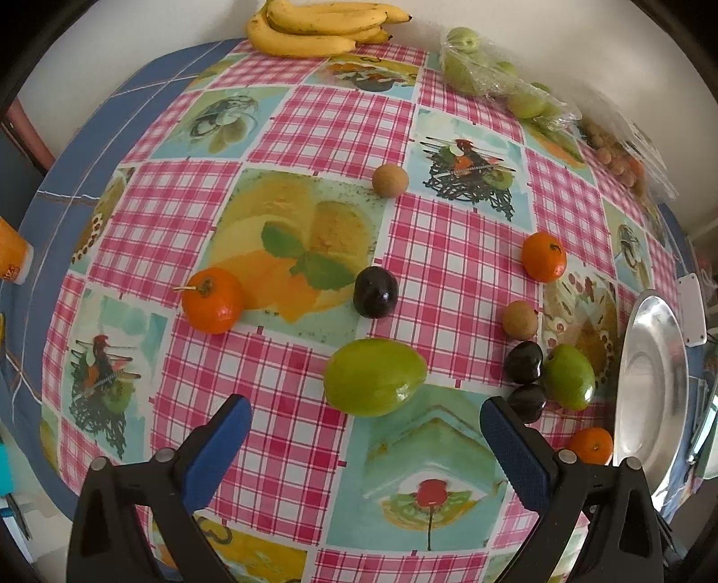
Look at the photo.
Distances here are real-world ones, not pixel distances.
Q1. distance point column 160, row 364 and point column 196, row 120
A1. A straight line from point column 160, row 364 to point column 196, row 120 would be 24.5 centimetres long.

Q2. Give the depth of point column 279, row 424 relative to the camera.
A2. The picture puts point column 279, row 424 at a depth of 14.6 centimetres.

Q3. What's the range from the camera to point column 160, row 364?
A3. Point column 160, row 364 has a depth from the camera of 14.4 centimetres.

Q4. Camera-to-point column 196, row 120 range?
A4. Point column 196, row 120 has a depth from the camera of 19.4 centimetres.

